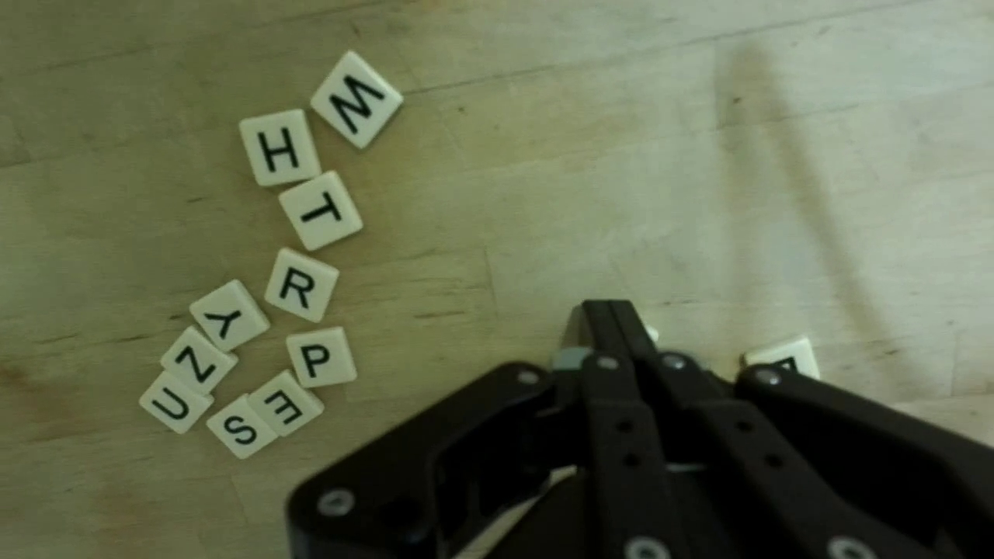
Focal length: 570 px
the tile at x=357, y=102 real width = 1.9cm
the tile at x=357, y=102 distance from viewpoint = 15.4cm
